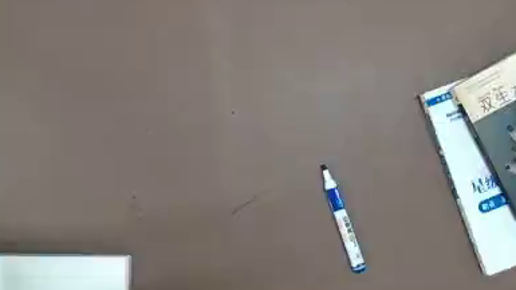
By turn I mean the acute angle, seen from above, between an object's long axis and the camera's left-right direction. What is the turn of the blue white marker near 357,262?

~71 deg.

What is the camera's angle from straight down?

~1 deg.

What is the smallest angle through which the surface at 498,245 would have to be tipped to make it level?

~2 deg.

